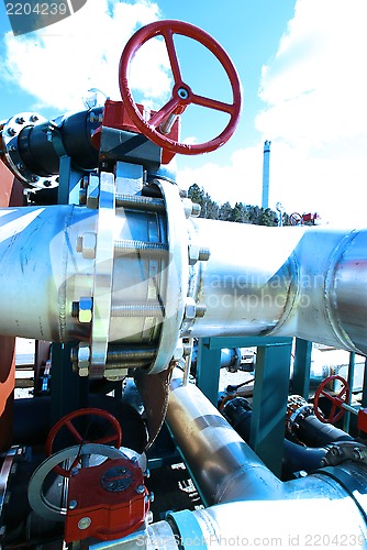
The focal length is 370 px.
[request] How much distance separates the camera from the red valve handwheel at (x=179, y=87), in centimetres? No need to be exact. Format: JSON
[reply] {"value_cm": 93}
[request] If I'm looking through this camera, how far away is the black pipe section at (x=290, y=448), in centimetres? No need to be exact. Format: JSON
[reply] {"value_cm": 188}
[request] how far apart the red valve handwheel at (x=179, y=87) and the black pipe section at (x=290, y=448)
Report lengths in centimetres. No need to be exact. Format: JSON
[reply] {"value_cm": 174}
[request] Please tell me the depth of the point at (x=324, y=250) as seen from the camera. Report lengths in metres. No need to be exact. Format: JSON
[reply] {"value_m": 0.97}
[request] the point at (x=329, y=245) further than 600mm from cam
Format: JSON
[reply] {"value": true}
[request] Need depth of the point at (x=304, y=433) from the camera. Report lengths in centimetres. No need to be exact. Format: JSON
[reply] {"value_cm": 210}
